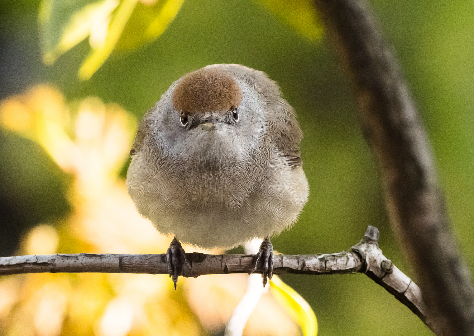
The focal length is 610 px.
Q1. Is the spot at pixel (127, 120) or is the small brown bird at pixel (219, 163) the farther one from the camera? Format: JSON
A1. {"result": "spot at pixel (127, 120)"}

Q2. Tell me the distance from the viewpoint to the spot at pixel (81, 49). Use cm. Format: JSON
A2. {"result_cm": 23.1}

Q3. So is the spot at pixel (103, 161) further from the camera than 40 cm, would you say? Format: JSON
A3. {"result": false}

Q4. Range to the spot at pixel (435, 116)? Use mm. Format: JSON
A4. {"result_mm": 197}

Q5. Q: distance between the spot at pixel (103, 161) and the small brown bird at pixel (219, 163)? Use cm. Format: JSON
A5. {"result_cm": 6.3}

